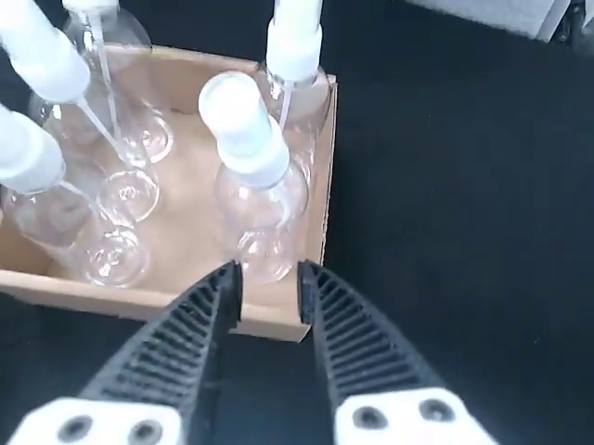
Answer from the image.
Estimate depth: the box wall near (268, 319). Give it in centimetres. about 19.2 cm
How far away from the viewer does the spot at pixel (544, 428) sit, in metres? about 0.221 m
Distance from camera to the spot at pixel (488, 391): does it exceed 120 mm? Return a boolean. true
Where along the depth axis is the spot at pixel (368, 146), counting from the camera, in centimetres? about 29.3 cm
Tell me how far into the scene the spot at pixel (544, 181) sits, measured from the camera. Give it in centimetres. about 28.6 cm
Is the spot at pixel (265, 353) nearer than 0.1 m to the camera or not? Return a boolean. false
